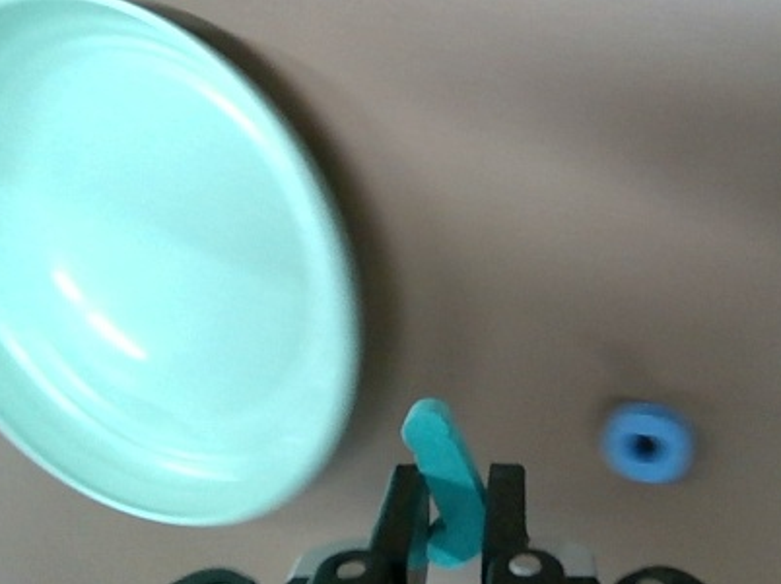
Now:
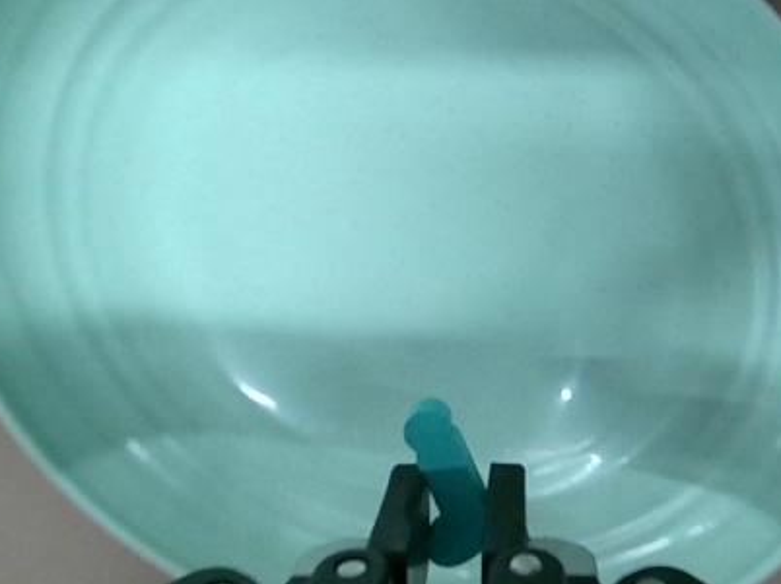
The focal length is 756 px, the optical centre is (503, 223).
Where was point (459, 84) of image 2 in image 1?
[203, 154]
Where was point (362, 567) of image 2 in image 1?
on the gripper
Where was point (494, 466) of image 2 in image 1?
on the gripper
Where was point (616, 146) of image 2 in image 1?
[271, 220]
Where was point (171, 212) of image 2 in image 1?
[42, 157]
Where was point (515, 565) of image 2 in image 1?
on the gripper
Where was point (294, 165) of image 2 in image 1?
[112, 160]
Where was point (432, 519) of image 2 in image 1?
on the gripper
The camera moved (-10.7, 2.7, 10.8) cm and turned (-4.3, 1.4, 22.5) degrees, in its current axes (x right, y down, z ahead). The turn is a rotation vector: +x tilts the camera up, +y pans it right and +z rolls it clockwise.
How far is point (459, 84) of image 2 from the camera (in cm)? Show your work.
In image 1: (203, 154)
Lens distortion: small
Corrected for the turn = (203, 154) rotated by (4.3, -1.4, -22.5) degrees = (166, 223)
Shift in x = 166 − 459 = -293 px
Pixels from centre = 166 − 503 = -337 px
Depth = (focal length × move right − pixels from centre × move ahead) / shift = (756 × (-10.7) − (-337) × 10.8) / (-293) = (-8089.2 − (-3639.6)) / (-293) = -4449.6 / (-293) = 15.2 cm
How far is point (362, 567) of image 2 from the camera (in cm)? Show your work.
In image 1: it moves with the camera, so can't triangulate
Estimated depth ≈ 11.7 cm
